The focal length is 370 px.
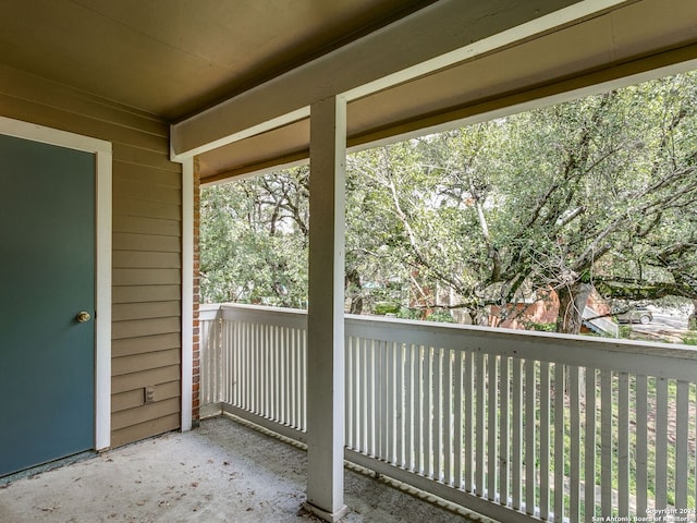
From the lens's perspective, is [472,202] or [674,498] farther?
[472,202]

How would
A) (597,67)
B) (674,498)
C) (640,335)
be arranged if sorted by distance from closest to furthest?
(674,498), (597,67), (640,335)

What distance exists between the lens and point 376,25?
69.0 inches

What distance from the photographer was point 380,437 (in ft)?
8.01

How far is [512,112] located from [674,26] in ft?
2.63

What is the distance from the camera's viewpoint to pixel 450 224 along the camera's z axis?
18.8 feet

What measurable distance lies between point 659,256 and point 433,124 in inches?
140

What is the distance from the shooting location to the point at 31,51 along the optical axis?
2055 millimetres

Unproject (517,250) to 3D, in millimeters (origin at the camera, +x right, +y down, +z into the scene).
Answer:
(2391, -161, 5227)

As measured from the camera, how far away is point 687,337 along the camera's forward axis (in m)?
4.30

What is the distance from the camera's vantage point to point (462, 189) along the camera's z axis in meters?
5.74

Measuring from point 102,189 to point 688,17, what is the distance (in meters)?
3.41

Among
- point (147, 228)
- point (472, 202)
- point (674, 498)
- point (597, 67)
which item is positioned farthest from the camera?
point (472, 202)

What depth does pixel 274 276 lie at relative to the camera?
800 cm

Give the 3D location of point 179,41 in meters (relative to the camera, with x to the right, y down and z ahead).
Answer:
(-0.87, -1.12, 1.89)

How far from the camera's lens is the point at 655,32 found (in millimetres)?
1637

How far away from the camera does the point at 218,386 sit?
3.55m

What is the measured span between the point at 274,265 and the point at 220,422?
486cm

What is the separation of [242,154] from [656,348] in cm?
343

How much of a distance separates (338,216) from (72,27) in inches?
62.0

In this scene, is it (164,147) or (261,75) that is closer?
(261,75)

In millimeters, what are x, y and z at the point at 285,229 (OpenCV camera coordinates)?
(-1388, -712, 8203)
